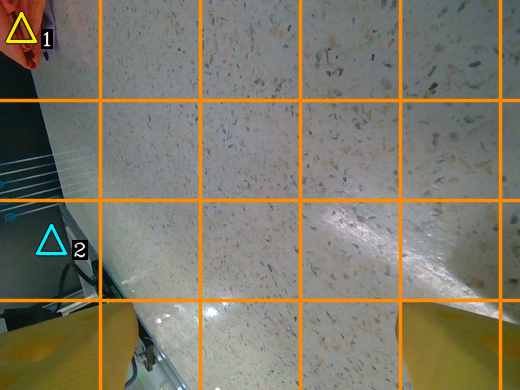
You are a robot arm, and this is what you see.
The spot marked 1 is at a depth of 30 cm.
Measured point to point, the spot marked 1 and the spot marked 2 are 50 cm apart.
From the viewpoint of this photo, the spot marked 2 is 68 cm away.
